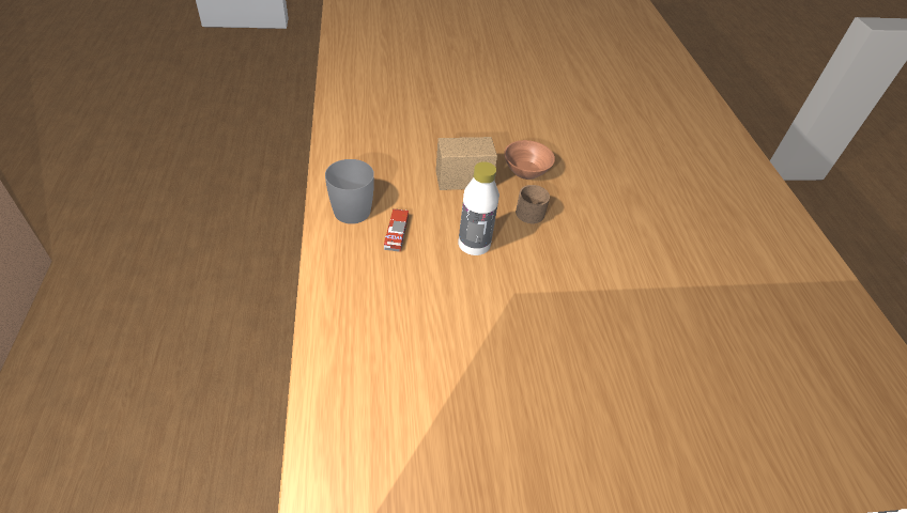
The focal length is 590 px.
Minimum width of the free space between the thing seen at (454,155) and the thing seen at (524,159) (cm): 2.6
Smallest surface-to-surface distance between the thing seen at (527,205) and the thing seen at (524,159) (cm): 4.1
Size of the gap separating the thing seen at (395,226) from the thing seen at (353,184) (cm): 3.3
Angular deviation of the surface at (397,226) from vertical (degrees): 90
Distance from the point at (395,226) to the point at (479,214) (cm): 14.3
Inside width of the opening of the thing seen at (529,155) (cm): 8.2
